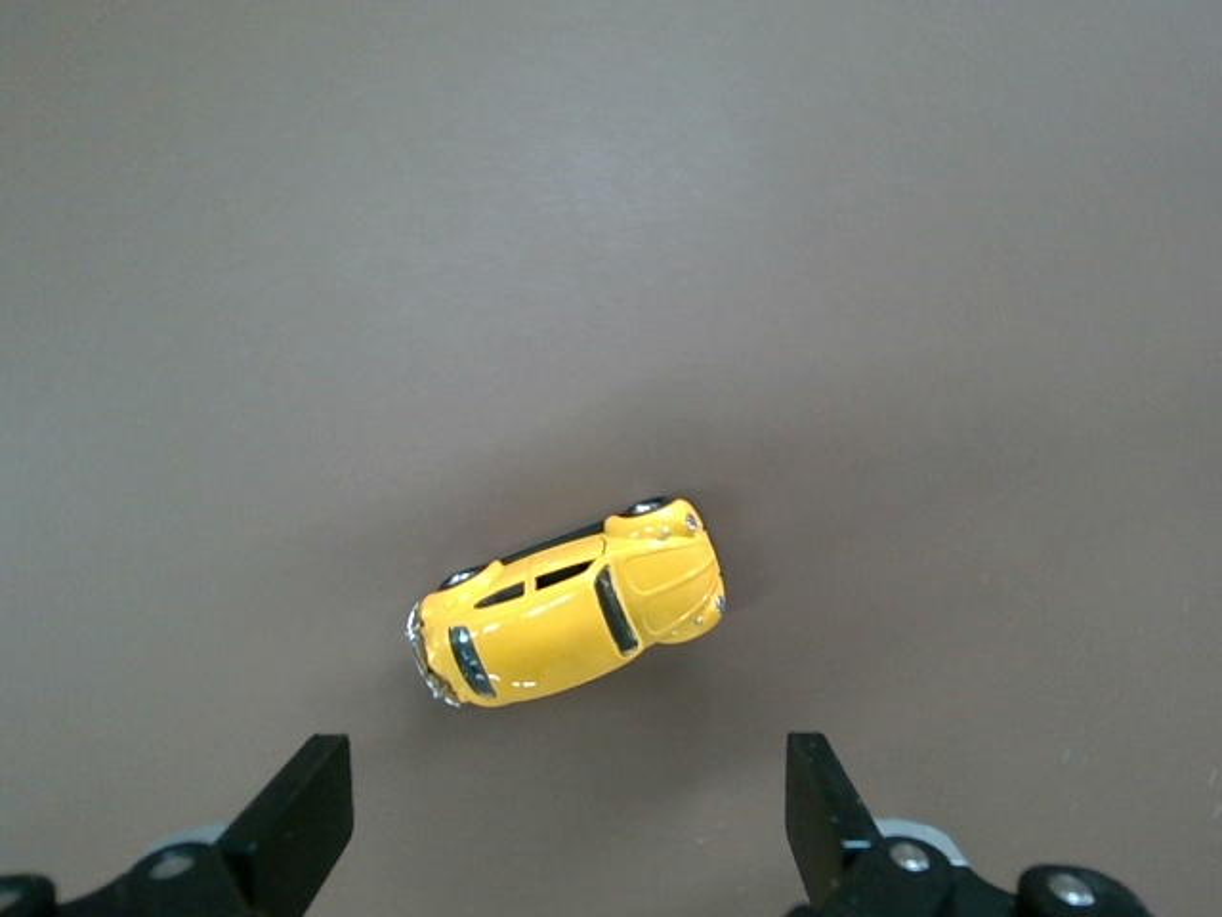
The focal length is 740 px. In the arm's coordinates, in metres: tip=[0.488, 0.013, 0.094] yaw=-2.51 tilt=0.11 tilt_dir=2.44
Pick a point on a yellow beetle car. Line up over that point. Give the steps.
Yellow beetle car: at (568, 627)
Where the gripper would land: (578, 621)
Error right in the image ≈ -0.003 m
Error up in the image ≈ -0.001 m
Image right, in the arm's axes = (cos(yaw), sin(yaw)) = (cos(-2.51), sin(-2.51)) = (-0.807, -0.590)
Image up, in the arm's axes = (-sin(yaw), cos(yaw)) = (0.590, -0.807)
Move = error right × image right + error up × image up = -0.003 × (-0.807, -0.590) + (-0.001) × (0.590, -0.807) = (0.002, 0.003) m
Goal = tip + move = (0.488, 0.013) + (0.002, 0.003) = (0.490, 0.016) m
Length of the move = √(0.002² + 0.003²) = 0.004 m
Already lined up (within 0.02 m)? 0.004 < 0.02, so yes
